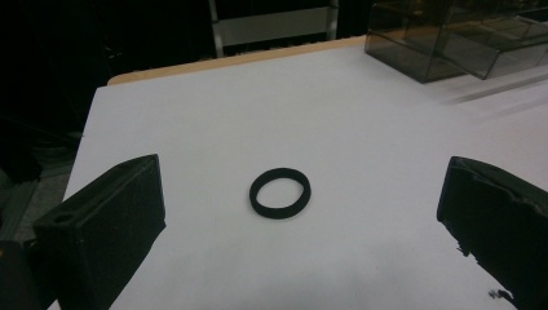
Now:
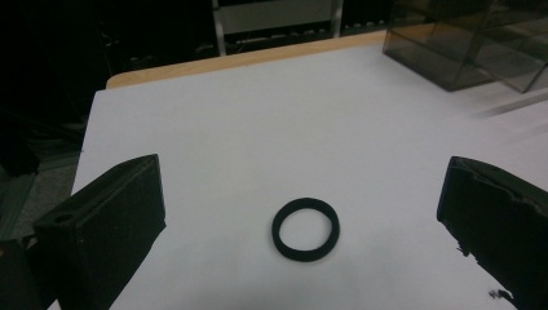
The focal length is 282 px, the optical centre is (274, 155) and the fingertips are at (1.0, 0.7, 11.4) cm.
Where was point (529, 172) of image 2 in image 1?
[488, 147]
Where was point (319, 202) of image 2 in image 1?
[294, 171]
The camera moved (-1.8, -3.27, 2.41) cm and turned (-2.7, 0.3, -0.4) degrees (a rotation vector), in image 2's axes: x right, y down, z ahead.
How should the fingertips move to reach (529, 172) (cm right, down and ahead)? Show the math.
Match in image 1: (488, 147)
Lens distortion: small
Corrected for the turn = (488, 147) rotated by (2.7, -0.3, 0.4) degrees = (486, 135)
Shift in x = 486 - 529 = -43 px
Pixels from centre = 486 - 274 = 212 px
Depth = (focal length × move right - pixels from centre × move ahead) / shift = (282 × (-1.8) - 212 × 2.41) / (-43) = (-507.6 - 510.92) / (-43) = -1018.52 / (-43) = 23.7 cm
Right of the camera ≈ 21.7 cm
Down from the camera ≈ 1.5 cm
From the fingertips = (right, down, depth) - fingertips = (21.7, 1.5, 23.7) - (1.0, 0.7, 11.4) = (20.7, 0.8, 12.3) cm
Between the fingers? no
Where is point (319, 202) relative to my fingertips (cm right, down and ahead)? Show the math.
Match in image 1: (294, 171)
Lens distortion: small
Corrected for the turn = (294, 171) rotated by (2.7, -0.3, 0.4) degrees = (292, 158)
Shift in y = 158 - 202 = -44 px
Pixels from centre = 158 - 155 = 3 px
Depth = (focal length × move down - pixels from centre × move ahead) / shift = (282 × (-3.27) - 3 × 2.41) / (-44) = (-922.14 - 7.23) / (-44) = -929.37 / (-44) = 21.1 cm
Right of the camera = (x - centre x) × depth / focal length = (319 - 274) × 21.1 / 282 = 3.4 cm
Down from the camera = (y - centre y) × depth / focal length = (202 - 155) × 21.1 / 282 = 3.5 cm
From the fingertips = (right, down, depth) - fingertips = (3.4, 3.5, 21.1) - (1.0, 0.7, 11.4) = (2.4, 2.8, 9.7) cm
Between the fingers? no
